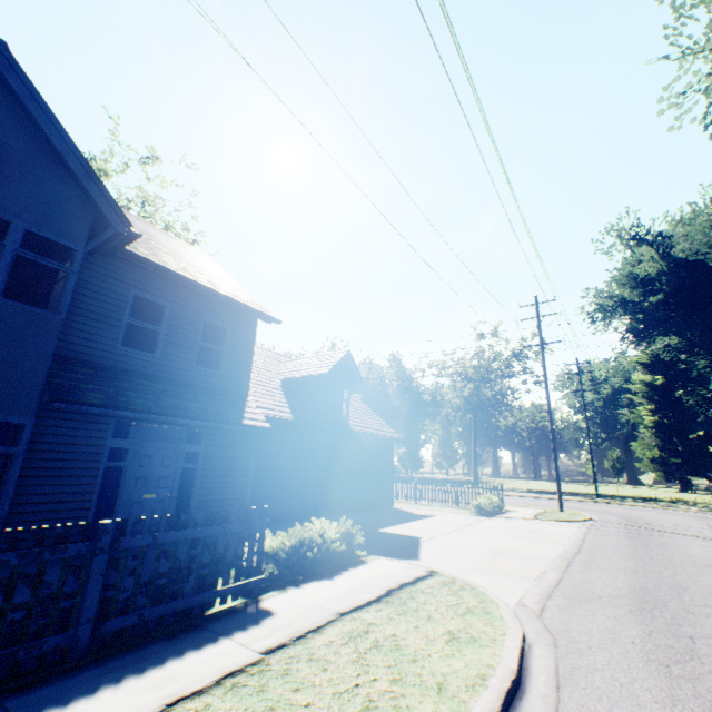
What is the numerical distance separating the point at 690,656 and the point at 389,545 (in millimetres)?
6144

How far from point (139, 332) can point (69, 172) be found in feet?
12.7

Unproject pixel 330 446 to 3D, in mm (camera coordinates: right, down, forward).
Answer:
(-1055, 3822, 15008)

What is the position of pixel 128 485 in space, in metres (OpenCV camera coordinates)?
(-5.42, 3.09, 8.48)

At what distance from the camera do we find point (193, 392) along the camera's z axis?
9.83 metres

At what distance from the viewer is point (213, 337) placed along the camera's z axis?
1143cm

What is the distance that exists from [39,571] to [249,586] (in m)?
4.03

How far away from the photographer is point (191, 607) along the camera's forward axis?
496 centimetres

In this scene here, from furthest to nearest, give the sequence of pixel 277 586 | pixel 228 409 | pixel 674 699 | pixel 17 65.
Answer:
pixel 228 409
pixel 17 65
pixel 277 586
pixel 674 699

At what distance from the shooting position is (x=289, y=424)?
12602 mm

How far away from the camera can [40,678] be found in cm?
312

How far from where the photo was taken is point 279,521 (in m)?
12.2

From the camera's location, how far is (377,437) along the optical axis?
17.3 meters

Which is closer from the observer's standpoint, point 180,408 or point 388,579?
point 388,579

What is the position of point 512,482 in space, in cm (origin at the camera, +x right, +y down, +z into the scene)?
(2759, 2229, 6284)

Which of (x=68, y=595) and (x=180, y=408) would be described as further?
(x=180, y=408)

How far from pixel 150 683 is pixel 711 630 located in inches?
271

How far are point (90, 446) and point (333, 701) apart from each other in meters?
7.70

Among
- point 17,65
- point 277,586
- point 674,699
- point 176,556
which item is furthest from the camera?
point 17,65

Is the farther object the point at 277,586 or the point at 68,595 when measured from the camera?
the point at 277,586

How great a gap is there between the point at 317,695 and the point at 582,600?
497 cm

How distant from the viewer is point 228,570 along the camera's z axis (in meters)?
5.07

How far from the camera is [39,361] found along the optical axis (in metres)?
6.56
